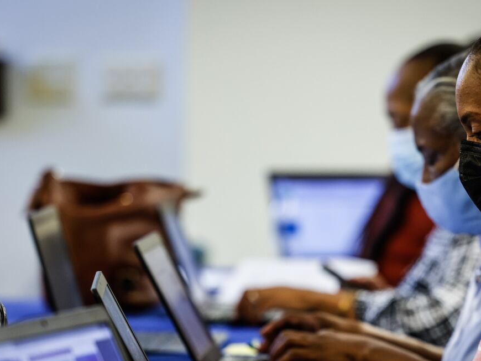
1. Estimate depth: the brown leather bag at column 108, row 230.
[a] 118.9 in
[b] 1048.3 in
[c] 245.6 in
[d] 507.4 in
a
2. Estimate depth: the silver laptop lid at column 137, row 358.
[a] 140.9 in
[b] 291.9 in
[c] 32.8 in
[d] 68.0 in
d
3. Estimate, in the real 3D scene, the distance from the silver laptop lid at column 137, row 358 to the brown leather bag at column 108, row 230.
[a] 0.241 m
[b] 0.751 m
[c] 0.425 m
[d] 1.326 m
d
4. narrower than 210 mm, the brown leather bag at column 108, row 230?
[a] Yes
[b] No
b
